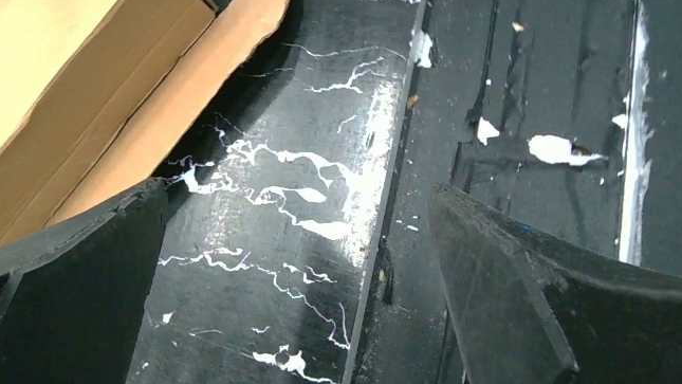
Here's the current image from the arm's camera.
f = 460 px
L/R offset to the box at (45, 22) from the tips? left: 13.8 centimetres
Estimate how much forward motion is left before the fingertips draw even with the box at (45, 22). 12.2 centimetres
